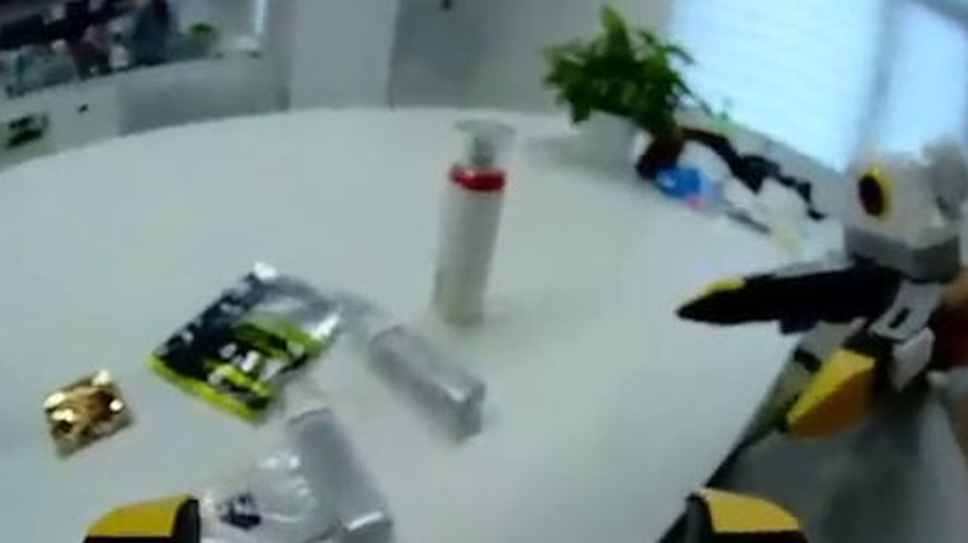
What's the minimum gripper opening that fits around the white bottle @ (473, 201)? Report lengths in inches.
Around 1.7 in

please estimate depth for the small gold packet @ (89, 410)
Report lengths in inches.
Around 9.9 in

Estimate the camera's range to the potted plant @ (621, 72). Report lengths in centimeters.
Around 87.3 cm

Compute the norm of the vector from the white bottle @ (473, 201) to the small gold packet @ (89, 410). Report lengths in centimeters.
Around 32.1 cm

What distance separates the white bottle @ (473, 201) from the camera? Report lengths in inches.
Around 13.2 in

